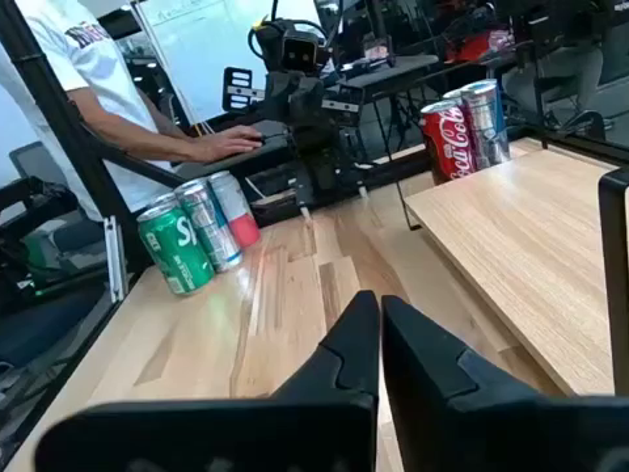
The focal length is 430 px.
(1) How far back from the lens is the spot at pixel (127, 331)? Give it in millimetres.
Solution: about 583 mm
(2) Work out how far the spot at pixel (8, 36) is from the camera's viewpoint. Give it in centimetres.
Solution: about 64.0 cm
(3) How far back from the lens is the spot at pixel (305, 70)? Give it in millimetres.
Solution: about 627 mm
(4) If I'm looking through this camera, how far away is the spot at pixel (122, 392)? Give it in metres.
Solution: about 0.457 m
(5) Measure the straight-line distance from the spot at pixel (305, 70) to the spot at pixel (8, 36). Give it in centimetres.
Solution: about 42.8 cm
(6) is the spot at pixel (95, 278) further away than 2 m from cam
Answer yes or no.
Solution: no
